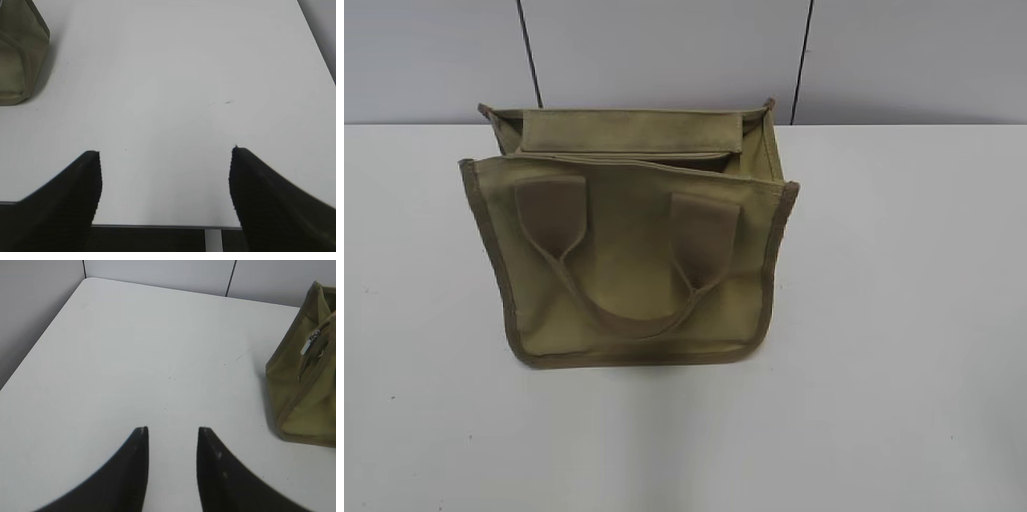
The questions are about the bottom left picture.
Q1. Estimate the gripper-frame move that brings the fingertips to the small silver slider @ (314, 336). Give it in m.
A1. right 0.190 m / up 0.003 m / forward 0.244 m

